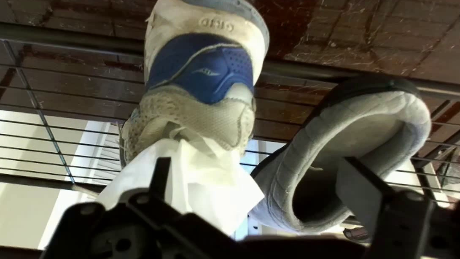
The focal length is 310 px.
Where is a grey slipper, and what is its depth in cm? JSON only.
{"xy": [367, 124], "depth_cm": 25.3}
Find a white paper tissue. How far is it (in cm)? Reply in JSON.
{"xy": [213, 190], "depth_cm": 19.2}
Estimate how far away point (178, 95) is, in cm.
17.4
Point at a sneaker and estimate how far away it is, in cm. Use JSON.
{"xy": [208, 32], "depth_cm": 18.8}
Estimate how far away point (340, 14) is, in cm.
37.4
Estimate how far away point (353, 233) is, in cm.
104.0
